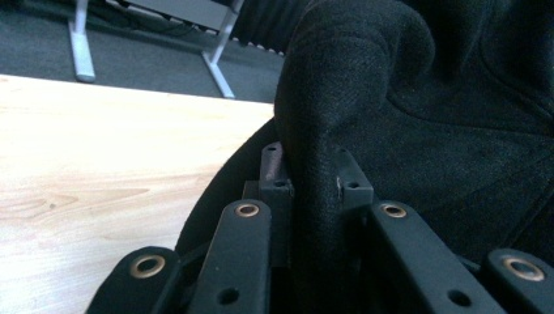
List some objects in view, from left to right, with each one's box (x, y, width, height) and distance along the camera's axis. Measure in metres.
1. white metal table leg: [68, 0, 27, 82], 1.220 m
2. white metal table leg: [203, 0, 40, 98], 1.829 m

